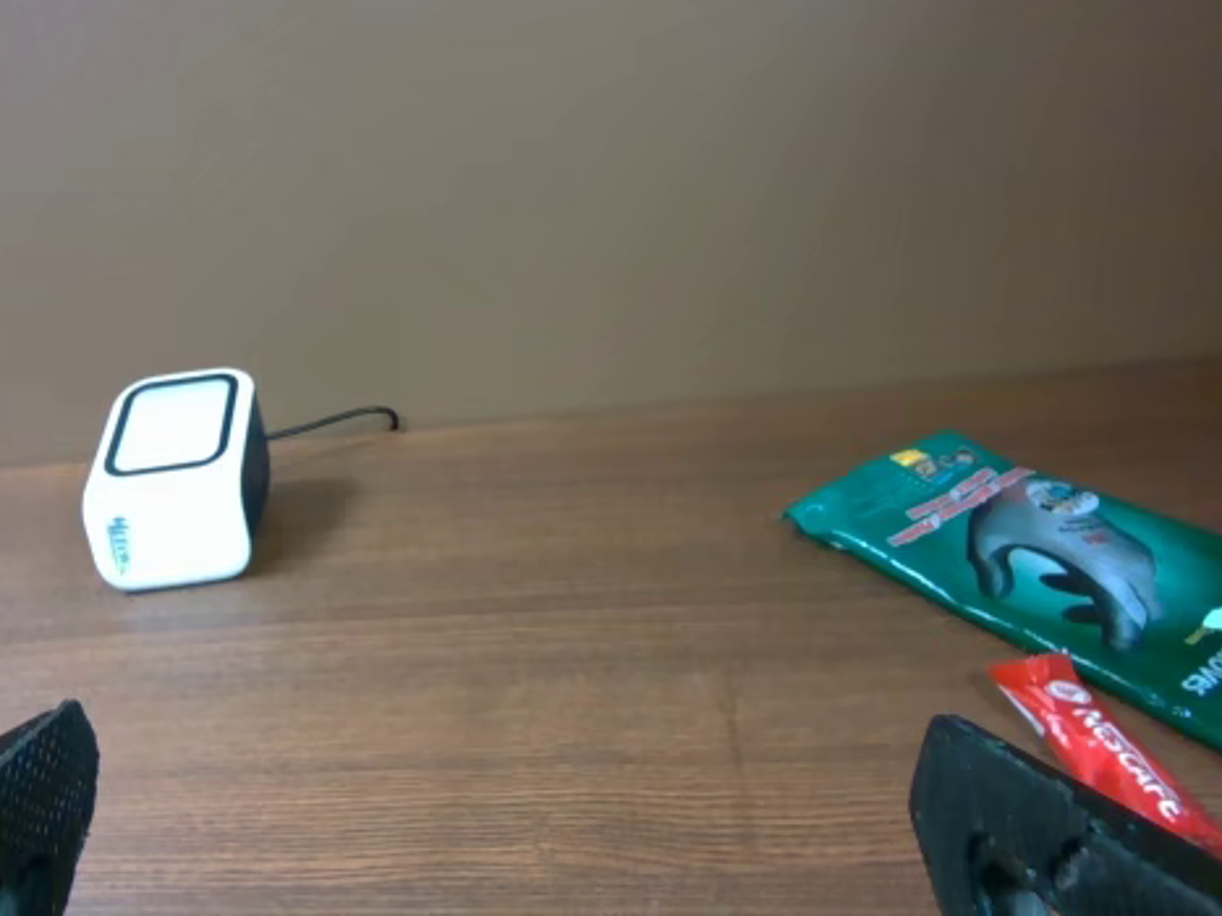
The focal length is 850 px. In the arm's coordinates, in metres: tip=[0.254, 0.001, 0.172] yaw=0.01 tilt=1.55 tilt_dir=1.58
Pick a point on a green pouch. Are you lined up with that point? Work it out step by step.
Green pouch: pixel (1079, 574)
Going straight down, the gripper lands: below the image
Error right in the image ≈ 0.239 m
Error up in the image ≈ 0.249 m
Image right, in the arm's axes = (cos(yaw), sin(yaw)) = (cos(0.01), sin(0.01)) = (1.000, 0.010)
Image up, in the arm's axes = (-sin(yaw), cos(yaw)) = (-0.010, 1.000)
Move = error right * image right + error up * image up = 0.239 * (1.000, 0.010) + 0.249 * (-0.010, 1.000) = (0.237, 0.251) m
New position = tip + move = (0.254, 0.001) + (0.237, 0.251) = (0.491, 0.252) m
Distance to move = sqrt(0.237^2 + 0.251^2) = 0.345 m
Lined up (within 0.02 m)? 0.345 >= 0.02, so no
